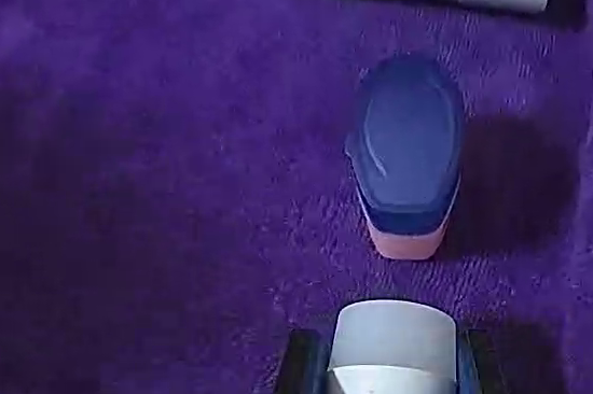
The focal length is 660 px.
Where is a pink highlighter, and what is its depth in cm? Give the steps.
Location: (403, 146)
Edge pixels: (347, 151), (459, 162)
Apparent size = √((459 − 347)² + (162 − 151)²) = 113 px
True size ≈ 2.1 cm
Distance from the camera = focal length × true size ÷ apparent size = 660 × 2.1 ÷ 113 = 12.3 cm
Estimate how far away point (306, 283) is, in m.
0.144
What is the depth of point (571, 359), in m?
0.117
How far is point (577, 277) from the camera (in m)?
0.128
